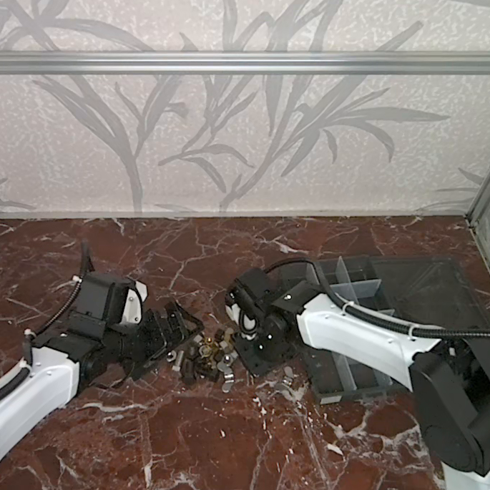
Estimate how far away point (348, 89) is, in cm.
103.9
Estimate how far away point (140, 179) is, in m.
1.208
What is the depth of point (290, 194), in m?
1.247
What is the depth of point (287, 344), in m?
0.764
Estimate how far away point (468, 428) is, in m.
0.516
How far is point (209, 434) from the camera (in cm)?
90.8
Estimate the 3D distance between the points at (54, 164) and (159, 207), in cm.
26.4
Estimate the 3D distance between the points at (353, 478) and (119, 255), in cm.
65.1
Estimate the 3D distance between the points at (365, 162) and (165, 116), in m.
0.457
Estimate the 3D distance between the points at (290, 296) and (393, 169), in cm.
63.9
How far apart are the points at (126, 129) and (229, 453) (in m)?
0.674
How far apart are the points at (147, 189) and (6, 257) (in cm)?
35.2
